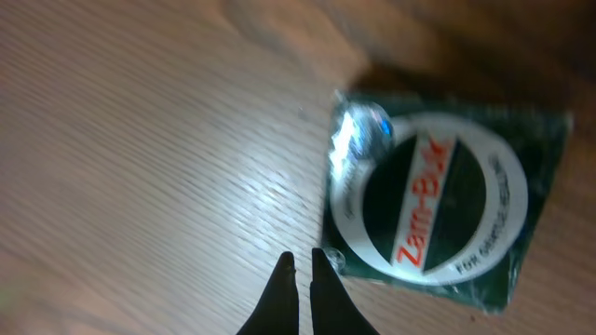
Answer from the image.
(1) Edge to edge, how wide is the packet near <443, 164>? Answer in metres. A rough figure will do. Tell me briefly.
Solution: Width-wise, the packet near <443, 164> comes in at 0.06m.
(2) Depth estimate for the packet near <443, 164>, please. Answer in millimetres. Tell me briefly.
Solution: The depth of the packet near <443, 164> is 87mm.
